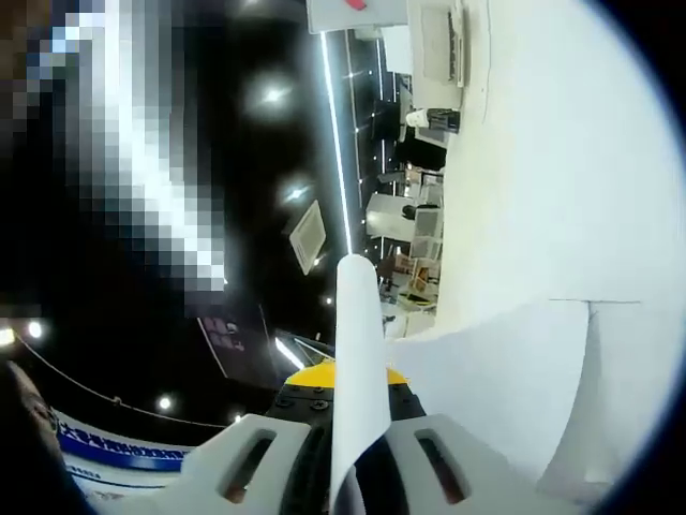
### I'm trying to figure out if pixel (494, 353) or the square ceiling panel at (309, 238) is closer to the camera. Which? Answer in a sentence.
Comparing pixel (494, 353) and the square ceiling panel at (309, 238), the smaller distance from the camera belongs to pixel (494, 353).

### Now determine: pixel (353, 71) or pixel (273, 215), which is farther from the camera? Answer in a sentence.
Comparing pixel (273, 215) and pixel (353, 71), the more distant object is pixel (353, 71).

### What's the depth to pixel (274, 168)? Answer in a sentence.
From the viewpoint of this photo, pixel (274, 168) is 2.85 m away.

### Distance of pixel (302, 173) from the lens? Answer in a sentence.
The camera sees pixel (302, 173) at a depth of 3.36 m.

